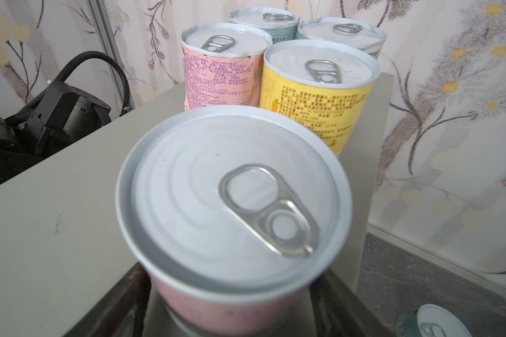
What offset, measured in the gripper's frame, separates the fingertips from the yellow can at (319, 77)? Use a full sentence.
In the end effector's own frame, reaching the yellow can at (319, 77) takes a move of 5.7 centimetres right, 6.7 centimetres up and 7.3 centimetres forward.

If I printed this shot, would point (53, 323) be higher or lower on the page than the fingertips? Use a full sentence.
Point (53, 323) is lower in the shot.

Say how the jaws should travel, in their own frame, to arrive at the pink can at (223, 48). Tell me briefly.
Shift 0.1 centimetres left, 8.0 centimetres up and 11.5 centimetres forward.

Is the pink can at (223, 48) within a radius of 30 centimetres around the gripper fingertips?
Yes.

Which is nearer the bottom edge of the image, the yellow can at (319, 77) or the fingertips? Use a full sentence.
The fingertips are nearer the bottom of the image than the yellow can at (319, 77).

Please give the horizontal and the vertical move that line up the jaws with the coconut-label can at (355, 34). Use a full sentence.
You point straight at the coconut-label can at (355, 34) after moving 11.7 centimetres right and 9.0 centimetres up.

